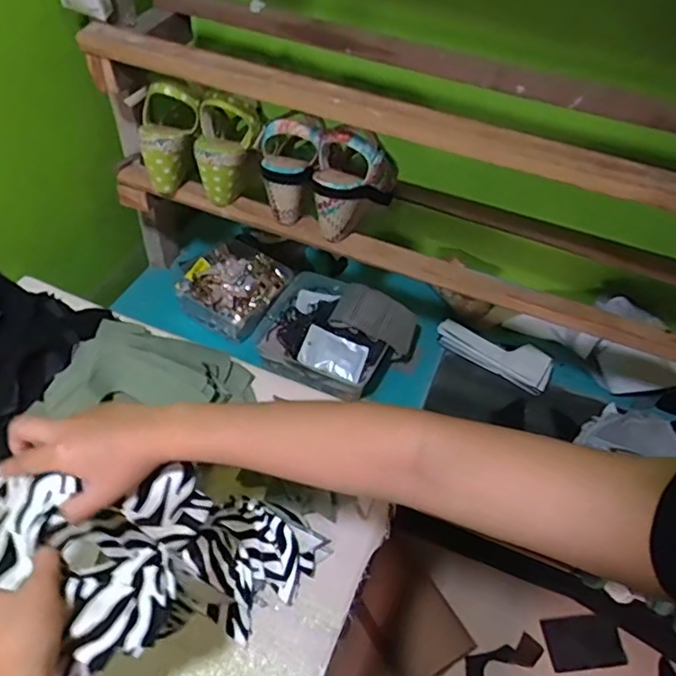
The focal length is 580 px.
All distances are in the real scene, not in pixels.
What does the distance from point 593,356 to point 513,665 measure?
0.73m

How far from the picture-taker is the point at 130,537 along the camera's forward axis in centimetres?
51.0

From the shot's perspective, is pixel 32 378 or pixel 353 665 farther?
pixel 353 665

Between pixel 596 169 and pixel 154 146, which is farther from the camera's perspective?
pixel 154 146

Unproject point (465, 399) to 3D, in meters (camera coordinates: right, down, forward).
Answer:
(0.249, 0.120, 1.124)

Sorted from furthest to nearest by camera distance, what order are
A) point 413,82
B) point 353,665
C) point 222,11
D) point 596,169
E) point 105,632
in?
1. point 353,665
2. point 413,82
3. point 222,11
4. point 596,169
5. point 105,632

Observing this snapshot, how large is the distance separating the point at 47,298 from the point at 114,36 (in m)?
0.34

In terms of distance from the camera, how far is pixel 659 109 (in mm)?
678

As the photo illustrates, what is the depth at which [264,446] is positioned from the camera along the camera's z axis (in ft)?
1.37

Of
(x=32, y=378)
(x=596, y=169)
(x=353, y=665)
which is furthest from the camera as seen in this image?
(x=353, y=665)

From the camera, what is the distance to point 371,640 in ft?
4.02

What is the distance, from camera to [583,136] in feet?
2.84

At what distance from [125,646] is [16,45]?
2.361ft

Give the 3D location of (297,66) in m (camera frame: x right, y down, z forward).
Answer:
(-0.072, -0.476, 1.009)

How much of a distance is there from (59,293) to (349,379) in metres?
0.43

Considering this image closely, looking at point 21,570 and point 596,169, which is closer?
point 21,570

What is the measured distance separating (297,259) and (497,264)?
0.39m

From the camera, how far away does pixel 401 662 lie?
1.22m

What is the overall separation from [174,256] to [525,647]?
1130mm

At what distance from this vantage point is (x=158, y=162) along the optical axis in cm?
78.0

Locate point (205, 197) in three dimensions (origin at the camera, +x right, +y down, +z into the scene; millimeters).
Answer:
(-191, -201, 828)

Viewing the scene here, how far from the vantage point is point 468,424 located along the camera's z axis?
380mm

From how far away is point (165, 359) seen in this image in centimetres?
67.3
